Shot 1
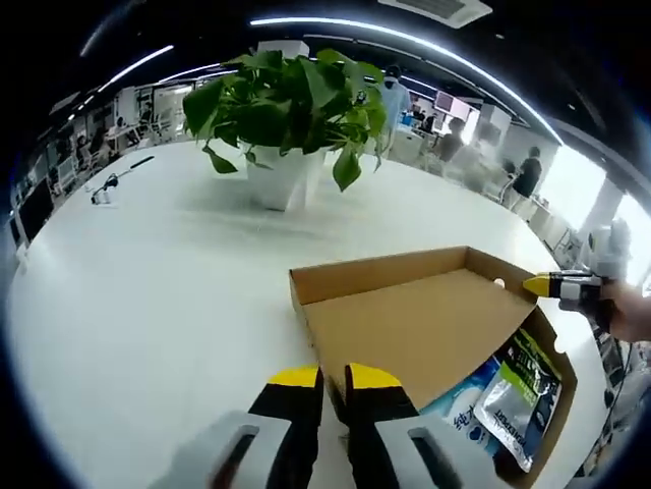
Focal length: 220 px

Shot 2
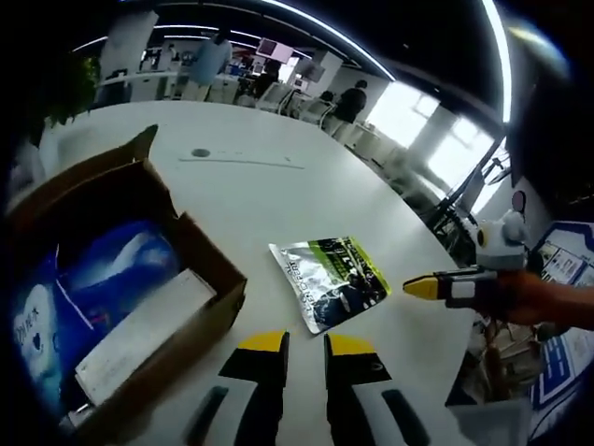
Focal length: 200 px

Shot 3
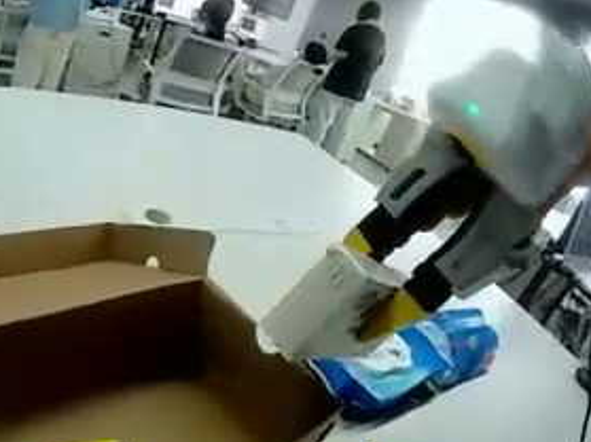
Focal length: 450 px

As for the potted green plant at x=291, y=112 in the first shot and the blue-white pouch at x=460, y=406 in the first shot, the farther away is the potted green plant.
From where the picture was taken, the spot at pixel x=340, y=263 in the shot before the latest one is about 27 cm away.
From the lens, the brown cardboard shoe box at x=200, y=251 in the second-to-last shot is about 11 cm away.
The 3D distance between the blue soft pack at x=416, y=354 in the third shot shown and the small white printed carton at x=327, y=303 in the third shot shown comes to 29 cm.
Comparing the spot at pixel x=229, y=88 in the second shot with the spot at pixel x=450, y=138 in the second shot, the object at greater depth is the spot at pixel x=450, y=138 in the second shot.
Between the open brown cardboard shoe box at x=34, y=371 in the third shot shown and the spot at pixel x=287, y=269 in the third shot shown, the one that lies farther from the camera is the spot at pixel x=287, y=269 in the third shot shown.
